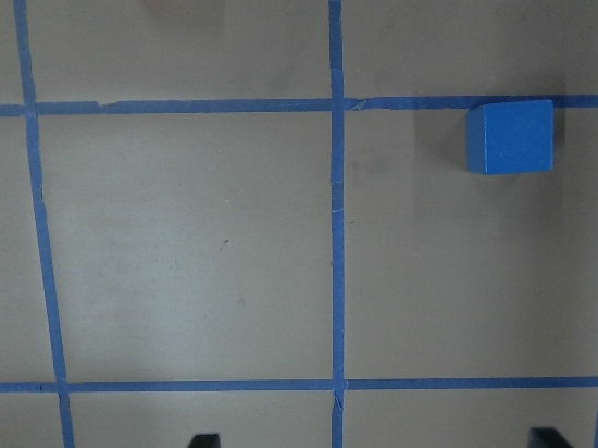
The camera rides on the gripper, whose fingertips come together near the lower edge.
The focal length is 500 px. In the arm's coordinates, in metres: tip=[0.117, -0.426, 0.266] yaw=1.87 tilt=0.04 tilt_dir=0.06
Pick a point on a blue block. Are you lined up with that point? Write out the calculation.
Blue block: at (509, 134)
Where the gripper would land: (352, 284)
Error right in the picture ≈ 0.111 m
Error up in the picture ≈ 0.118 m
Picture right, in the arm's axes = (cos(yaw), sin(yaw)) = (cos(1.87), sin(1.87)) = (-0.295, 0.956)
Picture up, in the arm's axes = (-sin(yaw), cos(yaw)) = (-0.956, -0.295)
Move = error right × picture right + error up × picture up = 0.111 × (-0.295, 0.956) + 0.118 × (-0.956, -0.295) = (-0.146, 0.071) m
Goal = tip + move = (0.117, -0.426) + (-0.146, 0.071) = (-0.029, -0.355) m
Distance to move = √((-0.146)² + 0.071²) = 0.162 m
Lined up (within 0.02 m)? 0.162 ≥ 0.02, so no
